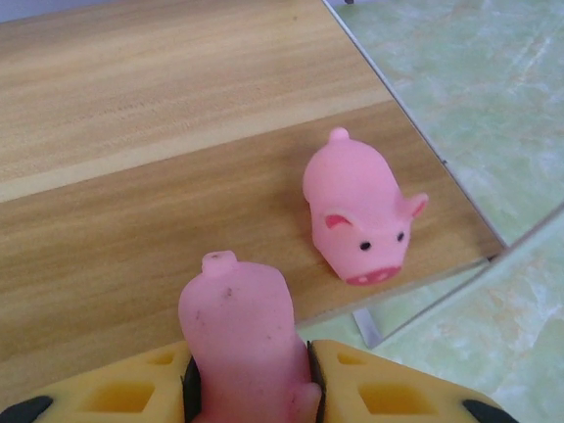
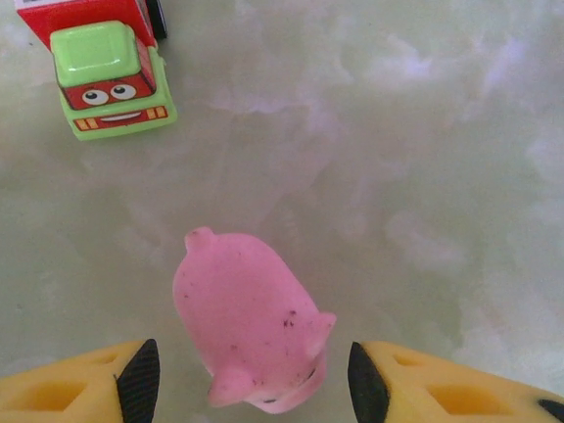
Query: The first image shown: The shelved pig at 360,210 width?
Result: about 4.2 centimetres
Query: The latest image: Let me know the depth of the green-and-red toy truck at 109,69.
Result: about 9.1 centimetres
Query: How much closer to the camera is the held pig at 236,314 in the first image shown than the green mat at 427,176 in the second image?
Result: 4.1 centimetres
